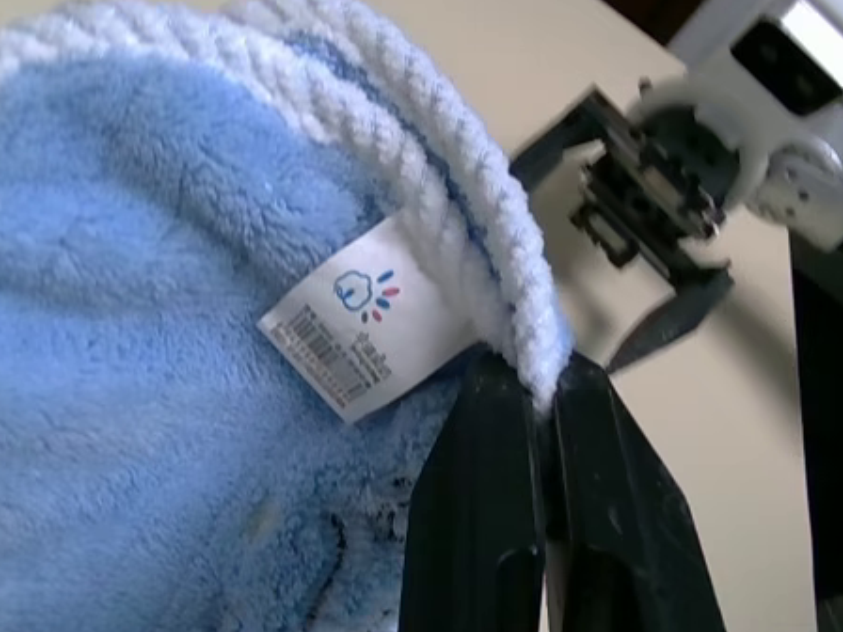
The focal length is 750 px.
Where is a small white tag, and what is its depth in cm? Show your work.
Position in the image: (367, 326)
Edge pixels: (322, 264), (413, 385)
Span in pixels = √((413 − 322)² + (385 − 264)²) = 151 px
True span ≈ 2.6 cm
Distance from the camera = focal length × true span / span in pixels = 750 × 2.6 / 151 = 12.9 cm
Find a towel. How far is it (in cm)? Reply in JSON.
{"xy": [125, 529], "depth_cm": 12.4}
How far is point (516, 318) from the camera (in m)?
0.11
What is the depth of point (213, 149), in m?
0.12
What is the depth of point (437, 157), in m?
0.12
